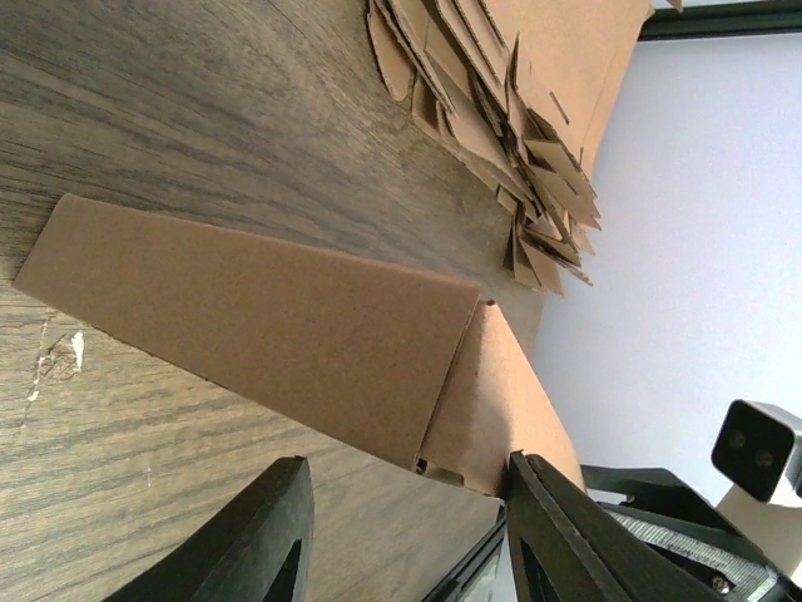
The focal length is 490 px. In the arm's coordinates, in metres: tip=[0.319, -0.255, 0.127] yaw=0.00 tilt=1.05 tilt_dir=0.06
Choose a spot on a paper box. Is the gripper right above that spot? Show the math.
Paper box: pixel (385, 356)
Going straight down, the gripper lands at: (71, 347)
Offset right in the picture ~ -0.001 m
Offset up in the picture ~ 0.028 m
Picture right, in the arm's axes = (cos(yaw), sin(yaw)) = (cos(0.00), sin(0.00)) = (1.000, 0.000)
Picture up, in the arm's axes = (-sin(yaw), cos(yaw)) = (0.000, 1.000)
Move = offset right * picture right + offset up * picture up = -0.001 * (1.000, 0.000) + 0.028 * (0.000, 1.000) = (-0.001, 0.028) m
Goal = tip + move = (0.319, -0.255) + (-0.001, 0.028) = (0.318, -0.227) m
Length of the move = sqrt((-0.001)**2 + 0.028**2) = 0.028 m
Lined up (within 0.02 m)? 0.028 >= 0.02, so no
